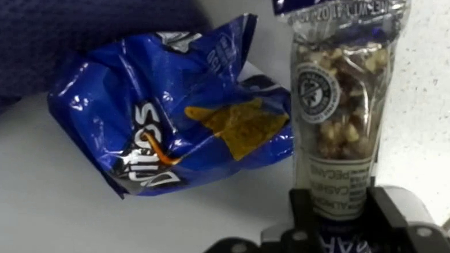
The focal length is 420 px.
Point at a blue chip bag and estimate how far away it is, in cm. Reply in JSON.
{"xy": [172, 114], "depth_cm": 20.8}
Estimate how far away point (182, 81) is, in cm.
20.7
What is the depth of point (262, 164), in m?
0.255
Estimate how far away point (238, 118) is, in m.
0.213
